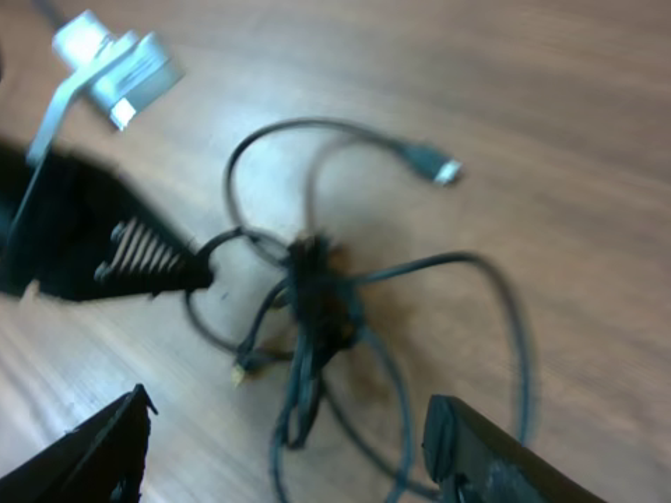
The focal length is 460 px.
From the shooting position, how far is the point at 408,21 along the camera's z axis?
1.232ft

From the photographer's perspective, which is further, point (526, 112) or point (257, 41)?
point (257, 41)

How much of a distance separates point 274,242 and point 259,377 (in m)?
0.11

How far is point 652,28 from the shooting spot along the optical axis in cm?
32.1

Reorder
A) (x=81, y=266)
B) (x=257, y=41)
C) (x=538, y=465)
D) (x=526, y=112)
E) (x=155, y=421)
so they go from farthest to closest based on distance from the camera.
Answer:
(x=257, y=41) > (x=155, y=421) > (x=526, y=112) > (x=81, y=266) > (x=538, y=465)

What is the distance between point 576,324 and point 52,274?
29.8 centimetres

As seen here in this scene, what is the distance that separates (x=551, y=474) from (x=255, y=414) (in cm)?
30.8

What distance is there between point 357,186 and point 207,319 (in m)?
0.16

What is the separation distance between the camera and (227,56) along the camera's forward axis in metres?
0.42

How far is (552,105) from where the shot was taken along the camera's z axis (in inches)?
12.96

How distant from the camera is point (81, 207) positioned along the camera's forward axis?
0.615 ft

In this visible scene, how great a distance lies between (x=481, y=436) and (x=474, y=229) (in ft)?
0.87

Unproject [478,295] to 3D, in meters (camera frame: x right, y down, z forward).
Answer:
(0.096, 0.030, 0.317)

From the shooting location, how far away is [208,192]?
397 mm

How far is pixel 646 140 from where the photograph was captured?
1.011ft

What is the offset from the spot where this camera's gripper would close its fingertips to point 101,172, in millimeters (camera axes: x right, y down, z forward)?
(-94, -70, 97)

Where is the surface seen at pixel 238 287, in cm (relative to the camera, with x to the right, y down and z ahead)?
(-8.1, 2.9, 36.9)

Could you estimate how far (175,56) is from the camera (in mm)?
443

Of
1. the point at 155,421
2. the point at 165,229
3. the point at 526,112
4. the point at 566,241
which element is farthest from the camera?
the point at 155,421

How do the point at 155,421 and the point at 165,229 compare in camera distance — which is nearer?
the point at 165,229

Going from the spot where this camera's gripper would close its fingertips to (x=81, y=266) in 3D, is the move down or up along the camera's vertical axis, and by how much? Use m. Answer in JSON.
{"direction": "up", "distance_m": 0.028}

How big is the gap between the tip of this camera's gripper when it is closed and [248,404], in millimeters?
272

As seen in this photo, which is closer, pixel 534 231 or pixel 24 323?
pixel 534 231

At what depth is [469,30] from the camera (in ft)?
1.18

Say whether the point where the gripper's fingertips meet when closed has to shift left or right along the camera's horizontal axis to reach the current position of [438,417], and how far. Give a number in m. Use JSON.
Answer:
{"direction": "right", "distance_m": 0.030}

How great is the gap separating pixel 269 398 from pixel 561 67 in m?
0.32

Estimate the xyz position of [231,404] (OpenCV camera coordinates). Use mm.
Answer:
(-82, 121, 350)
